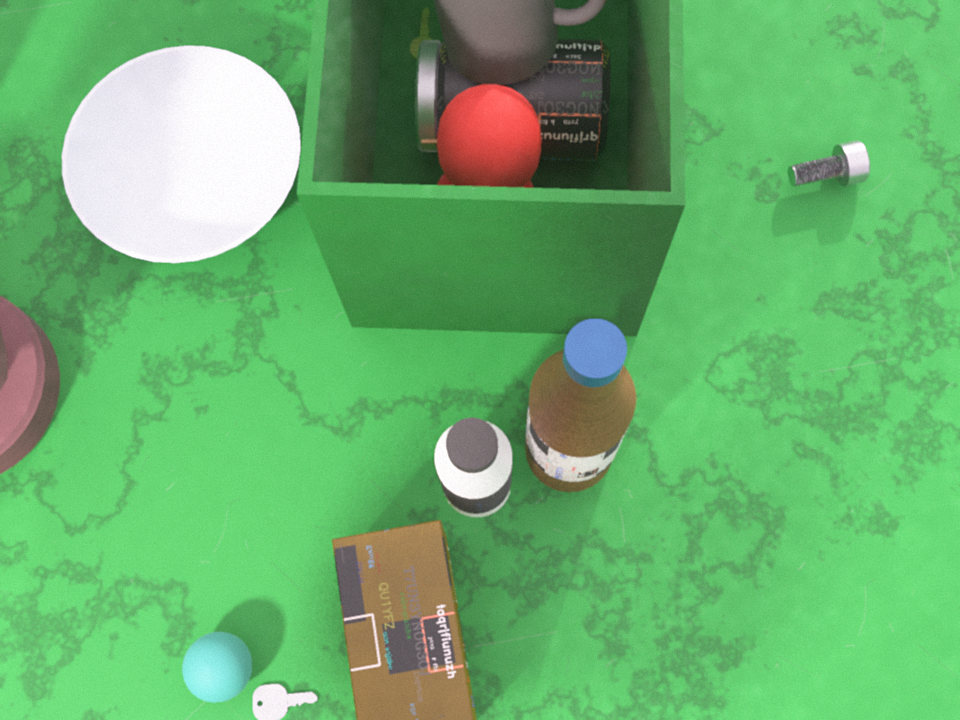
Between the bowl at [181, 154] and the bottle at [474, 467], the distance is 360 mm.
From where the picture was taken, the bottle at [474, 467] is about 637 mm away.
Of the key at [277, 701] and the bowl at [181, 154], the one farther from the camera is the bowl.
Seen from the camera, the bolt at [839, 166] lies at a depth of 798 mm.
